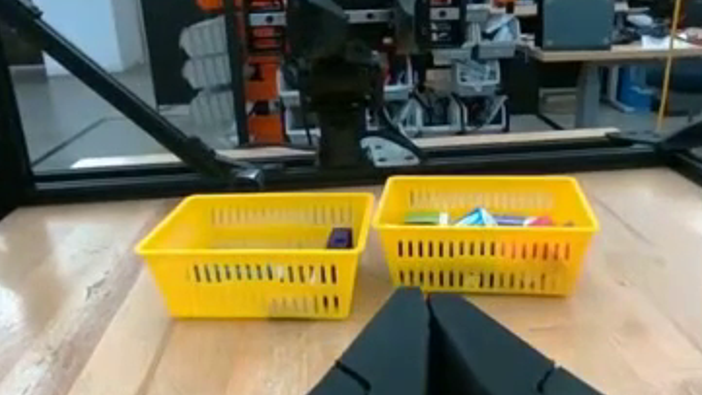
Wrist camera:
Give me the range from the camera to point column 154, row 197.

About 0.682 metres.

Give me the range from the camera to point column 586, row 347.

About 0.380 metres.

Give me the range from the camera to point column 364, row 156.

About 0.696 metres.

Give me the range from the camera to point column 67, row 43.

About 0.637 metres.

